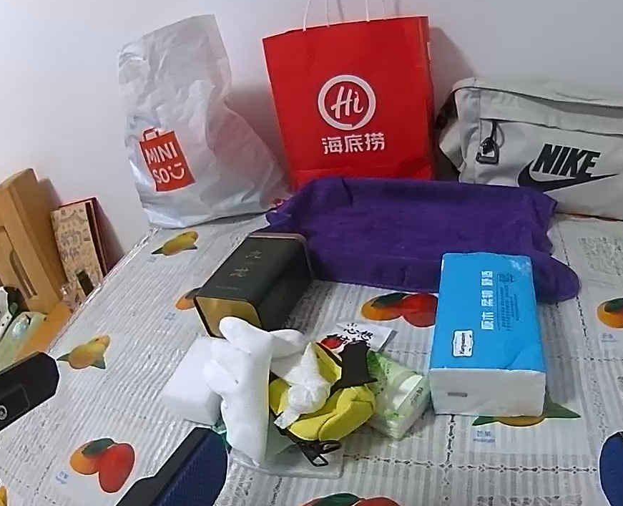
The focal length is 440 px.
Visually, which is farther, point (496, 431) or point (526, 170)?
point (526, 170)

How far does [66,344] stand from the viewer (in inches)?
20.47

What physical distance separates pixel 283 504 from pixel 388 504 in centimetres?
7.8

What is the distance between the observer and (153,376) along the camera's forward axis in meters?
0.438

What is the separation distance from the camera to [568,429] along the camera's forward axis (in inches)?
10.83

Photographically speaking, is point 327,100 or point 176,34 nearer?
point 176,34

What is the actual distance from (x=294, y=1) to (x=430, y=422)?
671 mm

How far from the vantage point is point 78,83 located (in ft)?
2.744

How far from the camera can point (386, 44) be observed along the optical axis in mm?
559

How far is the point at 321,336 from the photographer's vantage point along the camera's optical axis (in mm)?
436

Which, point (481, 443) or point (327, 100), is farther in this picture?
point (327, 100)

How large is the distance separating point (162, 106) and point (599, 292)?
24.38 inches

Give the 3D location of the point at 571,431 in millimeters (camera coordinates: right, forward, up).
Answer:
(195, 273, -135)

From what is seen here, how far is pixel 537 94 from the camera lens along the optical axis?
0.518 metres

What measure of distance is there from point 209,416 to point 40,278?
91.9cm

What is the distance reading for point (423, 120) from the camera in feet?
1.977

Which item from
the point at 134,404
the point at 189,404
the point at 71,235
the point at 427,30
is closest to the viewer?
the point at 189,404

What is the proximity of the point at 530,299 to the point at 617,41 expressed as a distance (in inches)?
21.58

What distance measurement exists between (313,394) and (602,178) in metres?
0.483

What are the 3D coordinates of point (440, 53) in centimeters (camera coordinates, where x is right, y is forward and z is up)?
(19.4, 65.0, 33.3)

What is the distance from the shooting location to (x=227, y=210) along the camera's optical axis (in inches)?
27.21

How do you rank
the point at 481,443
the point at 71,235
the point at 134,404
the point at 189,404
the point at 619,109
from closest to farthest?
1. the point at 481,443
2. the point at 189,404
3. the point at 134,404
4. the point at 619,109
5. the point at 71,235

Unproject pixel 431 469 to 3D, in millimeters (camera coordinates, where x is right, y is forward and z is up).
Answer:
(82, 282, -156)
